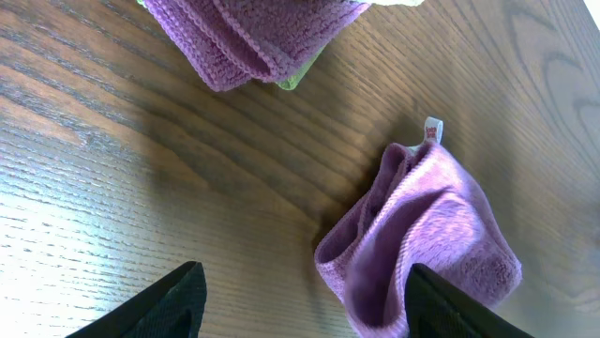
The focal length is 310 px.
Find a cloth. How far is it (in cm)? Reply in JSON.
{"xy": [422, 221], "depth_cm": 18.5}
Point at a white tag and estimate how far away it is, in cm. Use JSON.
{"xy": [434, 125], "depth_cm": 23.0}
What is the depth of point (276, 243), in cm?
19.3
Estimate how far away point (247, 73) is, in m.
0.13
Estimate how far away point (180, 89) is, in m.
0.15
